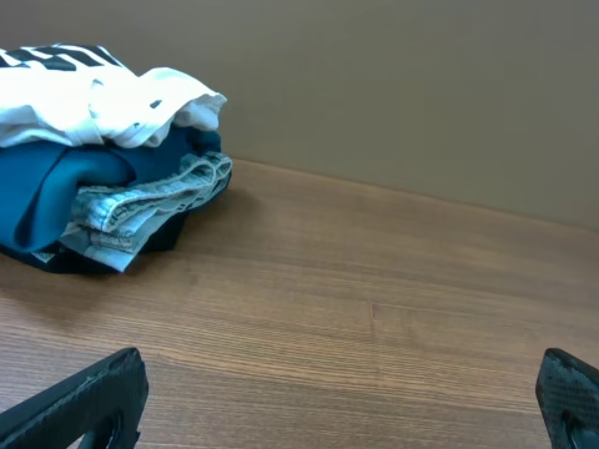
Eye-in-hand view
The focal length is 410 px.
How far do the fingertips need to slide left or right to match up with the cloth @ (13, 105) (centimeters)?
23.0 cm left
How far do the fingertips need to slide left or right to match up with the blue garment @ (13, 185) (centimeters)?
21.6 cm left
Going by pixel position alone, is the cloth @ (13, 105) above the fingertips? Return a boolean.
true
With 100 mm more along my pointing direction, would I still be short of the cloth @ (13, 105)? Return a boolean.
true
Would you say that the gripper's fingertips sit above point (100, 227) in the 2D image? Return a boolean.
false
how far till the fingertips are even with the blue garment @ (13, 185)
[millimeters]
174 mm
